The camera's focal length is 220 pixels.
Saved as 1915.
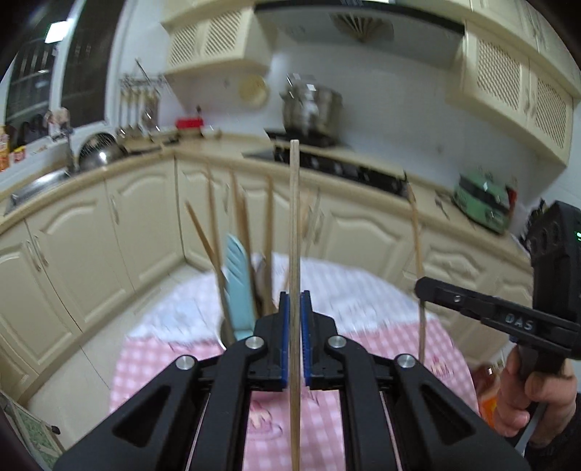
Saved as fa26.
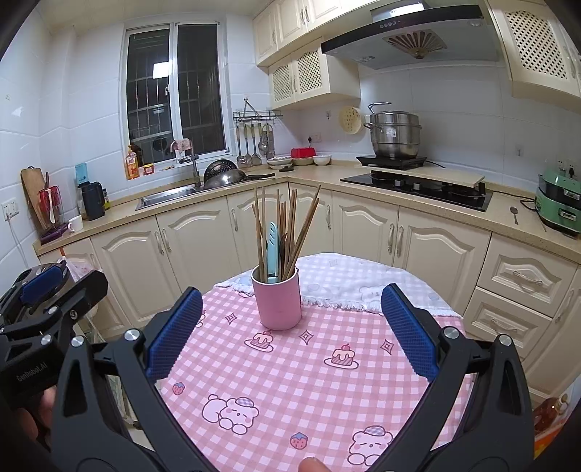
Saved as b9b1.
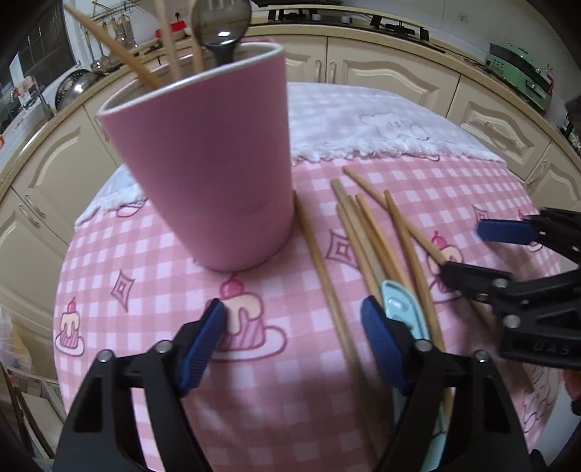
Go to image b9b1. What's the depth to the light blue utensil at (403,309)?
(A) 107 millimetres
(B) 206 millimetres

A

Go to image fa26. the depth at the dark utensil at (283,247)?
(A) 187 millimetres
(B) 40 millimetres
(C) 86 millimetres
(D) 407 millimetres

D

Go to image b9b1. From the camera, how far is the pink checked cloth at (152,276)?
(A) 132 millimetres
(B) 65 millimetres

A

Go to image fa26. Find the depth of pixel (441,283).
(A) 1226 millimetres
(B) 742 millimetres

B

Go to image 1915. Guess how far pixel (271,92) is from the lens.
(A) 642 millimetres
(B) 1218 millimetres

B

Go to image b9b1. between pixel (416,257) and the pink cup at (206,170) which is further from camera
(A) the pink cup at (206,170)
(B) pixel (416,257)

B

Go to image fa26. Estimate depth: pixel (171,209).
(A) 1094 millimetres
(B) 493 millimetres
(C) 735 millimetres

A

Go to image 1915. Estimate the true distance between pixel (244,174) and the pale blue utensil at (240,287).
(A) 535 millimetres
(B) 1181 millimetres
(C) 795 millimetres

C

